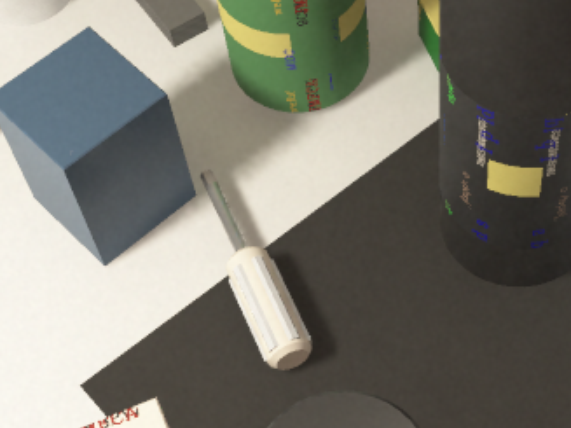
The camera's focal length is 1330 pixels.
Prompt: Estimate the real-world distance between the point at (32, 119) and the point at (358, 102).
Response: Close to 0.203m.

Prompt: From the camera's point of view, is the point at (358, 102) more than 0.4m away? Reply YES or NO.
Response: YES

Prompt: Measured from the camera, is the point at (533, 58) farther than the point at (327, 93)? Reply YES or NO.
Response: NO

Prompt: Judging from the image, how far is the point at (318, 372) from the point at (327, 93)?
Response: Looks like 0.173m.

